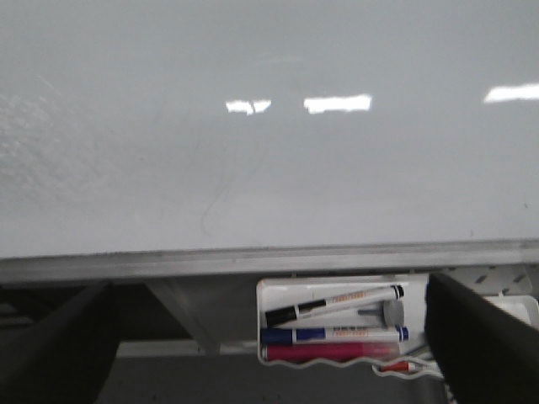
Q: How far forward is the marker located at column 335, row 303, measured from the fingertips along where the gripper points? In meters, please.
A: 0.254 m
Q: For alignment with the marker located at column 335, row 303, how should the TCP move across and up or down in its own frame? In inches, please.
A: Right: 2.6 in and down: 7.1 in
